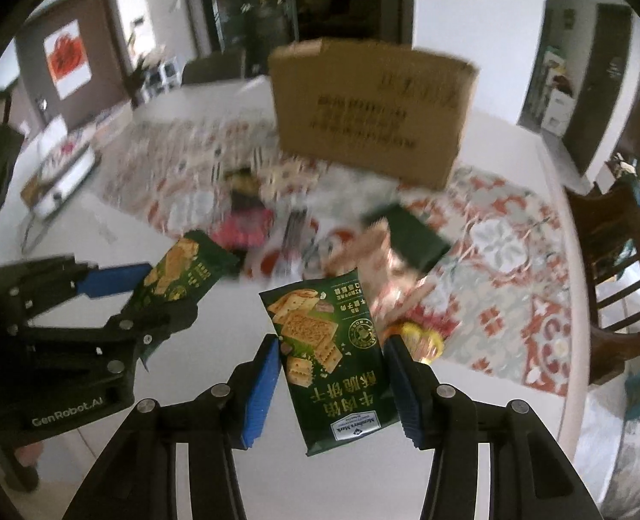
What's the range from the camera to the spot at pixel 497,129, in inches? Answer in a sentence. Answer: That's 16.0 inches.
For this photo, is the spot at pixel 303,74 or the spot at pixel 124,243 closer to the camera? Answer in a sentence. Answer: The spot at pixel 303,74 is the nearer one.
What depth does the camera see the spot at pixel 324,307 at, in inches? Answer in a sentence. Answer: I'd estimate 4.3 inches.
Is the spot at pixel 507,359 located more distant from the camera compared to the spot at pixel 291,124? Answer: no
Estimate how far the spot at pixel 522,199 lies from the spot at pixel 124,243 in the physical scene. I need it in inches. Tell me briefly. Answer: roughly 21.7 inches
distance camera the spot at pixel 522,199
I need it in inches. Tell me briefly. Answer: 11.0 inches from the camera.
How far is the spot at pixel 507,359 away from the spot at pixel 303,74, in inches? Tell me briefly. Answer: Around 13.7 inches.
Tell me the distance between the spot at pixel 497,129 and the spot at pixel 291,124. I need it in inches. Answer in a sentence. Answer: They're about 16.6 inches apart.
